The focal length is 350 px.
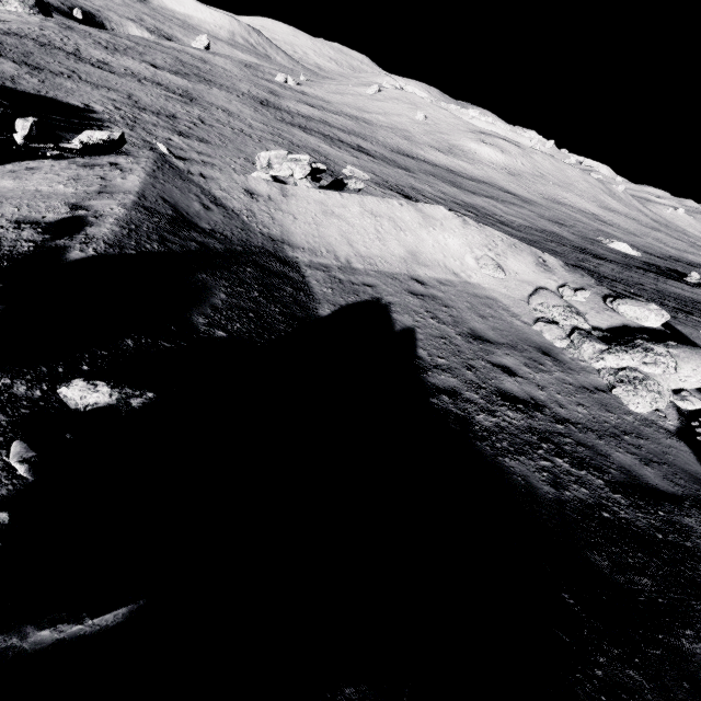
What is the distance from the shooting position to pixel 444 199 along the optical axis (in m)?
47.2

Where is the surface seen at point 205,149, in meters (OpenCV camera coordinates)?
(-13.35, -18.49, 32.25)

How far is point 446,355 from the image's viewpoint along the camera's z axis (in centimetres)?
718

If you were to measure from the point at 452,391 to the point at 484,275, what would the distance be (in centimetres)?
714

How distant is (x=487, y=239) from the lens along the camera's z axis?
12.9 m

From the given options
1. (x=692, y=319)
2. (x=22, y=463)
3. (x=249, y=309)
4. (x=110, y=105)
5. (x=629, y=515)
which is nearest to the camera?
(x=22, y=463)

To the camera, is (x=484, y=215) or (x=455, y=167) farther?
(x=455, y=167)

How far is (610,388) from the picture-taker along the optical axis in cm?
771

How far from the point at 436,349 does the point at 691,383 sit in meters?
5.77

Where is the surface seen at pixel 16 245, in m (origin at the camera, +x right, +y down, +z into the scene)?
(-5.15, -1.62, 5.41)

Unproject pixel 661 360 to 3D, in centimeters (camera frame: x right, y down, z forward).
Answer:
(712, 24, 803)

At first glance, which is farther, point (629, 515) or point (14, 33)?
point (14, 33)

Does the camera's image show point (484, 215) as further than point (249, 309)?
Yes

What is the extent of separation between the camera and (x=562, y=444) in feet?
18.6

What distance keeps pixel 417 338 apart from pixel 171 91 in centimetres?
6137

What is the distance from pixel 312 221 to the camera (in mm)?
10805

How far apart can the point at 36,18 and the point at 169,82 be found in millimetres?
38112

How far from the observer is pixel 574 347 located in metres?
8.93

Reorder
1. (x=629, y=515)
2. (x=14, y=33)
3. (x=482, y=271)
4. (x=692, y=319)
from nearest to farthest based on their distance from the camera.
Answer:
(x=629, y=515) → (x=482, y=271) → (x=692, y=319) → (x=14, y=33)

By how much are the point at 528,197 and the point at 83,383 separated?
297ft

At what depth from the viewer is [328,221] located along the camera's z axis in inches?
436

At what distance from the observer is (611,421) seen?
6691mm

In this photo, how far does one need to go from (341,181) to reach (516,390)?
12.8m
